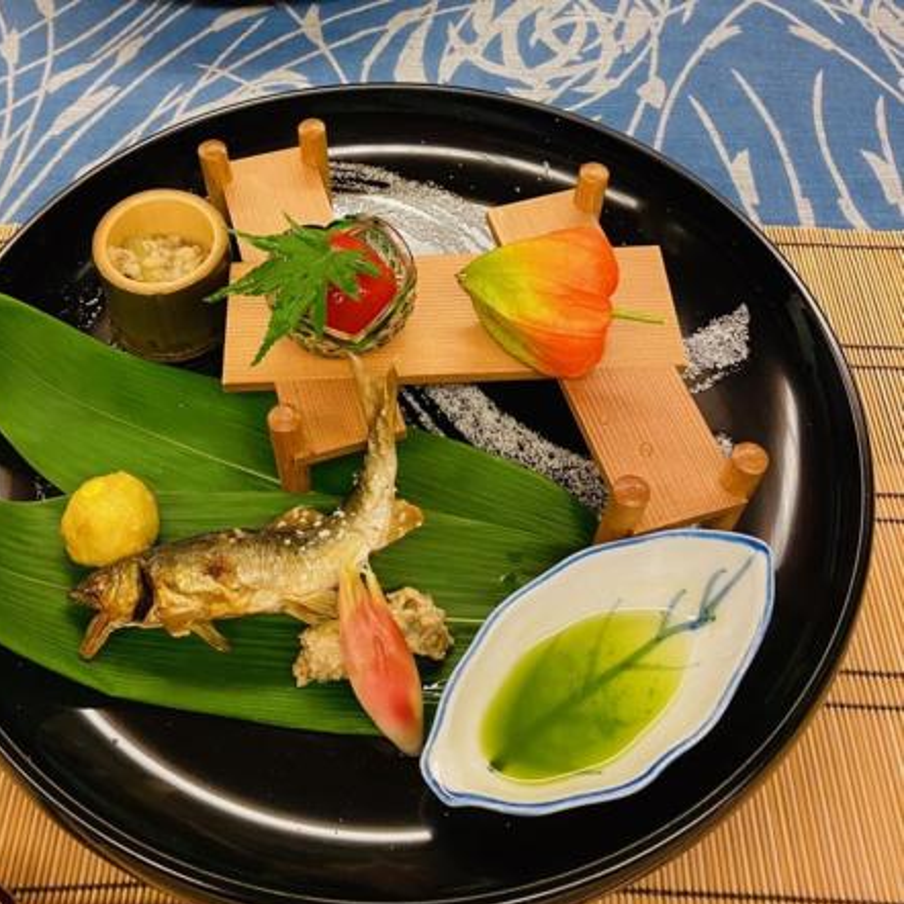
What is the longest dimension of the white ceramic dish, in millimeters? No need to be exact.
115mm
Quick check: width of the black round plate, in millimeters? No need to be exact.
262mm
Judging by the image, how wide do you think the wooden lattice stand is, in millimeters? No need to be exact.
131mm
